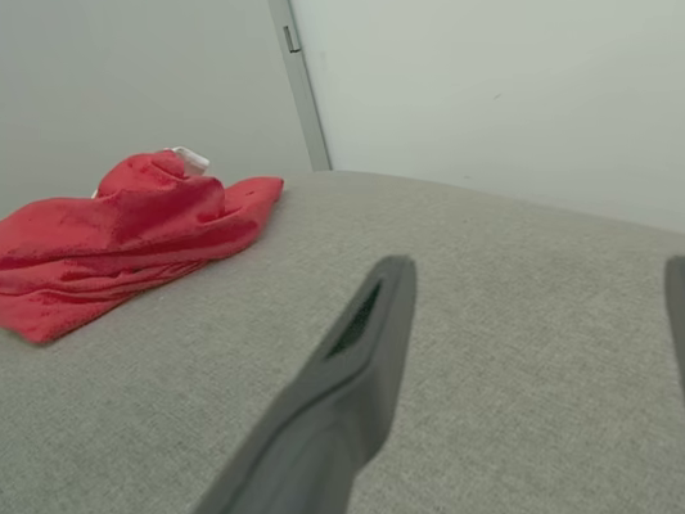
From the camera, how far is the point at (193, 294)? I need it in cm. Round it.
That's 47 centimeters.
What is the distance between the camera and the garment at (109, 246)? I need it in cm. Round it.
It's about 46 centimeters away.
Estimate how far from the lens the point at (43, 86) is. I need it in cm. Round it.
Roughly 78 centimeters from the viewpoint.
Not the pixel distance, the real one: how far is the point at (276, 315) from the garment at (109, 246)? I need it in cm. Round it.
It comes to 13 centimeters.
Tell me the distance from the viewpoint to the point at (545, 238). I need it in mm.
Approximately 441 millimeters.
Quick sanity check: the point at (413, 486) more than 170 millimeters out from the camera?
Yes
